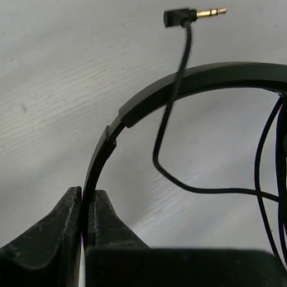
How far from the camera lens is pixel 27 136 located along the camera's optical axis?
0.264m

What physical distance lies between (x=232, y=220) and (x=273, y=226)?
0.055 metres

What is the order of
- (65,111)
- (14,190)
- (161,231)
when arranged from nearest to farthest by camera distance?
(14,190), (65,111), (161,231)

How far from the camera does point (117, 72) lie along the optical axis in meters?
0.302

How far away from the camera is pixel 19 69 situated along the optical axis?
0.265 meters

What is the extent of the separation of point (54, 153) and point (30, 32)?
0.105 meters

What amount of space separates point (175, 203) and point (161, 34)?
0.165m

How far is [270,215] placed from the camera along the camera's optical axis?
367 millimetres

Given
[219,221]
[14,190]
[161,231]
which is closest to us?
[14,190]

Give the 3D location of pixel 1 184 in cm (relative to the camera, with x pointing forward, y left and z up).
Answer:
(25.2, 11.6, -3.4)

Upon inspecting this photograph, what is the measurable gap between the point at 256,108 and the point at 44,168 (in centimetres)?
23.4

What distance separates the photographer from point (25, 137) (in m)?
0.263

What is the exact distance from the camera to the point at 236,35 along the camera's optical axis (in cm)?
36.4

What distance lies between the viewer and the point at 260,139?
356 mm

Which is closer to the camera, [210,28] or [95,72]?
[95,72]

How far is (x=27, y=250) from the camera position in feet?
0.244

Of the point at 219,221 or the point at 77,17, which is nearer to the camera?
the point at 77,17

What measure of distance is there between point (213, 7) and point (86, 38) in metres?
0.145

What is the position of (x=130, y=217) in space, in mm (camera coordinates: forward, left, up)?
(298, 13, -68)

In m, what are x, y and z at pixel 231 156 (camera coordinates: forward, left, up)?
(0.351, -0.089, -0.014)

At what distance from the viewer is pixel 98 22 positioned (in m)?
0.299

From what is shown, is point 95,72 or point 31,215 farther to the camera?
point 95,72

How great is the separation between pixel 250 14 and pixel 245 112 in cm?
10.8
